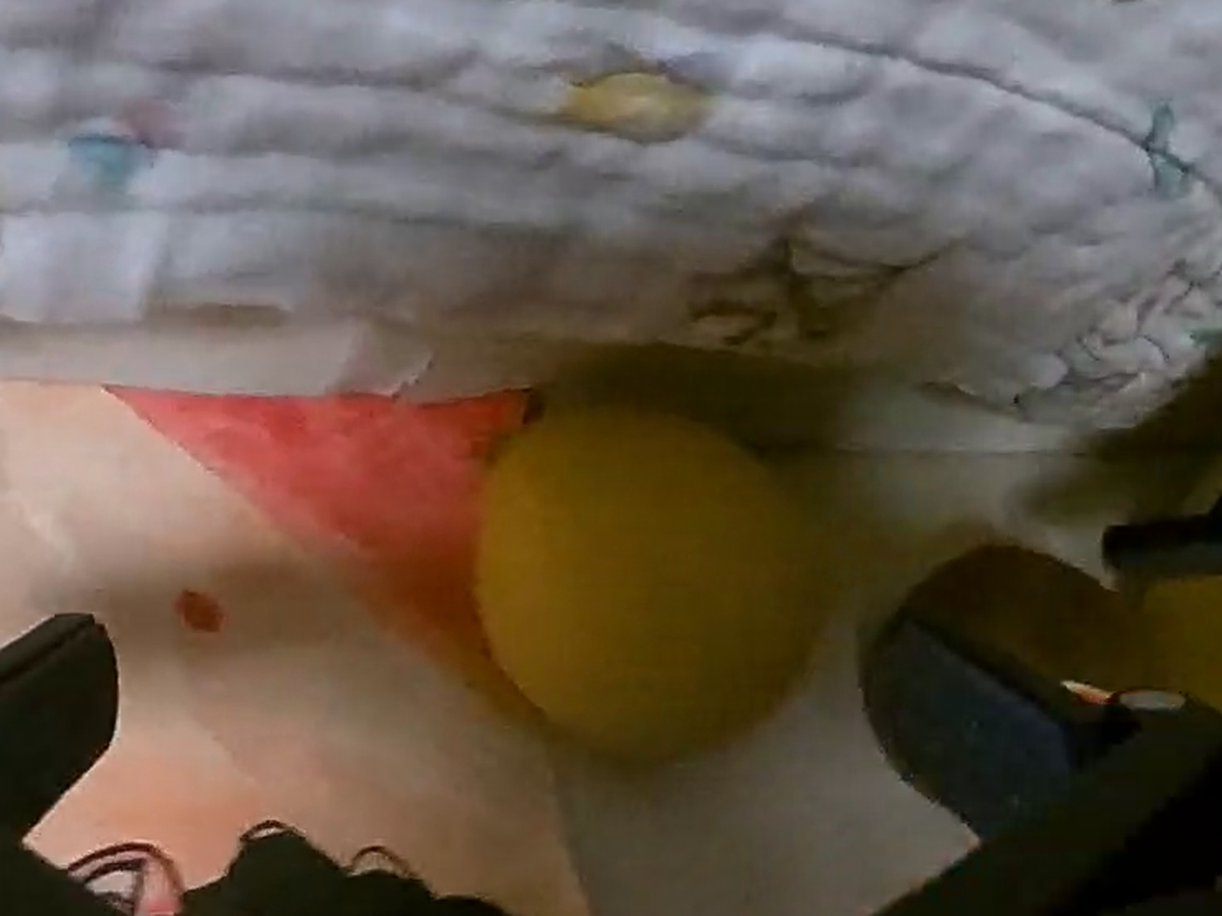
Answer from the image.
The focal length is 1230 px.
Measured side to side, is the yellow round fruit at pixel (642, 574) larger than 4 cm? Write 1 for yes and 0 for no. 1
